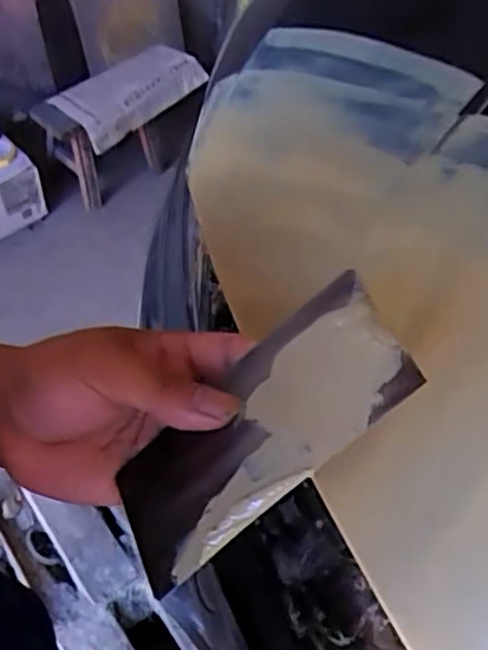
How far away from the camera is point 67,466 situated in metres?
0.303

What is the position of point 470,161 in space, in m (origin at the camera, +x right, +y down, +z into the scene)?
(0.138, -0.099, 0.442)

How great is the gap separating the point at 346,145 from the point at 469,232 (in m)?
0.107

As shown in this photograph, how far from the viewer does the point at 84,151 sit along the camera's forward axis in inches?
66.78

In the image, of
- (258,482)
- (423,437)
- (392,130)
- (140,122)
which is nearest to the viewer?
(258,482)

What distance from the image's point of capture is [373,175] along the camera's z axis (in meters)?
0.453

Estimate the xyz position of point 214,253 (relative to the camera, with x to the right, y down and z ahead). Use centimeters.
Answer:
(-2.0, -4.8, 47.8)

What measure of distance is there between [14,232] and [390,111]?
1439mm

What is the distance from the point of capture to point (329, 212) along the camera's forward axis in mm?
458

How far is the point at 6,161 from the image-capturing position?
1.686 m

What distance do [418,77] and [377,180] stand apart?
3.51 inches

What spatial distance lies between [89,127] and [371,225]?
4.446ft

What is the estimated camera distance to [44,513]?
1347mm

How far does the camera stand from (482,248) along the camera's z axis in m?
0.411

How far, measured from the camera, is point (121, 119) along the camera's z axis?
5.414ft

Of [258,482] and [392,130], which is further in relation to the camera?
[392,130]

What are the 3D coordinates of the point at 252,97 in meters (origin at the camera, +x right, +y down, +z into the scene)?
(0.005, -0.168, 0.534)

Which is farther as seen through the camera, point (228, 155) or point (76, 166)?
point (76, 166)

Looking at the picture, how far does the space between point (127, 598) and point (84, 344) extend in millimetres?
1081

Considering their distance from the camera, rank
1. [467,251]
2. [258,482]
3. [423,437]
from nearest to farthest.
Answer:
[258,482] → [423,437] → [467,251]

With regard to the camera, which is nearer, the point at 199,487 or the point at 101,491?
the point at 199,487

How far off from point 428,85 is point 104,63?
5.028 feet

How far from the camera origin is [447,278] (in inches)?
15.79
